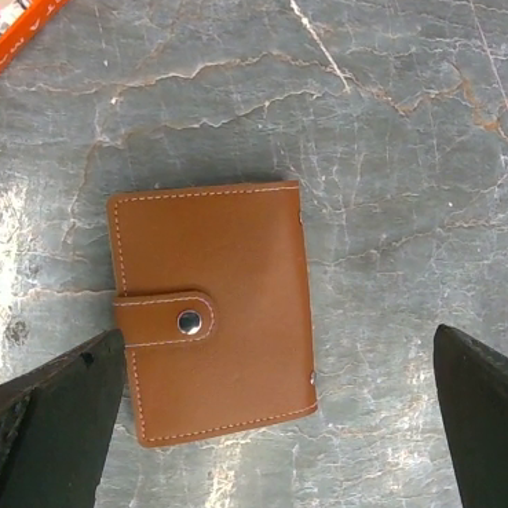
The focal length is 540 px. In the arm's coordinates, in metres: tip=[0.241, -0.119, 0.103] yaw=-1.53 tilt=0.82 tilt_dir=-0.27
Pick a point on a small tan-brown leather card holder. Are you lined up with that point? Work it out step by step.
Small tan-brown leather card holder: at (211, 260)
Going straight down, the gripper lands at: (221, 307)
Gap right in the image ≈ -0.004 m
Gap up in the image ≈ 0.019 m
Image right, in the arm's axes = (cos(yaw), sin(yaw)) = (cos(-1.53), sin(-1.53)) = (0.041, -0.999)
Image up, in the arm's axes = (-sin(yaw), cos(yaw)) = (0.999, 0.041)
Move = gap right × image right + gap up × image up = -0.004 × (0.041, -0.999) + 0.019 × (0.999, 0.041) = (0.019, 0.005) m
Goal = tip + move = (0.241, -0.119) + (0.019, 0.005) = (0.260, -0.114) m
Distance to move = √(0.019² + 0.005²) = 0.01965 m
Lined up (within 0.02 m)? 0.01965 < 0.02, so yes
